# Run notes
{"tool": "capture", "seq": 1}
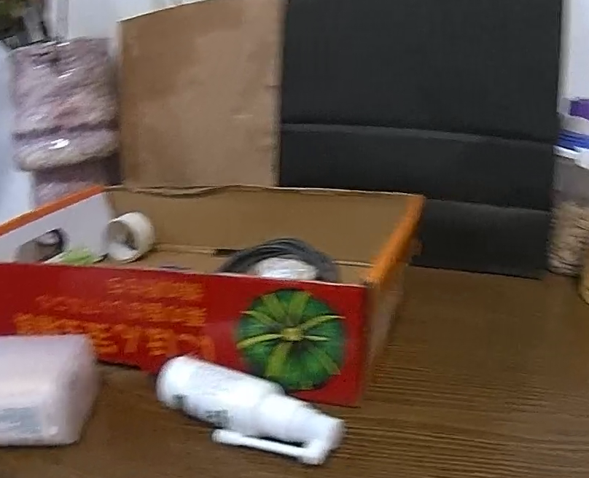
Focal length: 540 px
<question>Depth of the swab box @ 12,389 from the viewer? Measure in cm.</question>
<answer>23.5 centimetres</answer>
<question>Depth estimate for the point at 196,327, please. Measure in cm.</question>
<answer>29.0 centimetres</answer>
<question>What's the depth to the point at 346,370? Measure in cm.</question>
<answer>27.0 centimetres</answer>
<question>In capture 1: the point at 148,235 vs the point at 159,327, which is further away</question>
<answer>the point at 148,235</answer>
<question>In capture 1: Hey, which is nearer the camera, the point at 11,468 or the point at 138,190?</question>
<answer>the point at 11,468</answer>
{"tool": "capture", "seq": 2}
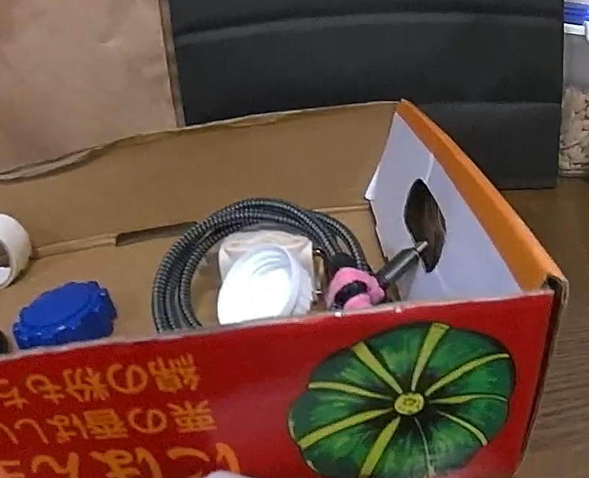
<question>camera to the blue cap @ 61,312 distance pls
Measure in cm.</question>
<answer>24.9 centimetres</answer>
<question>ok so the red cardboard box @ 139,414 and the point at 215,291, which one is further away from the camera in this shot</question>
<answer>the point at 215,291</answer>
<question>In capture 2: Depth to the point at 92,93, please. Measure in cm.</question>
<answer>37.2 centimetres</answer>
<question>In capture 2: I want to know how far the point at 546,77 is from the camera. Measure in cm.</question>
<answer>33.6 centimetres</answer>
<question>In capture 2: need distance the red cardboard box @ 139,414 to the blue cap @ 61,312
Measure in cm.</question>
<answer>14.0 centimetres</answer>
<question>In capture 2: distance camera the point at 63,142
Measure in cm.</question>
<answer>38.4 centimetres</answer>
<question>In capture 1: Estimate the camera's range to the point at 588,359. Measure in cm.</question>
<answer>32.1 centimetres</answer>
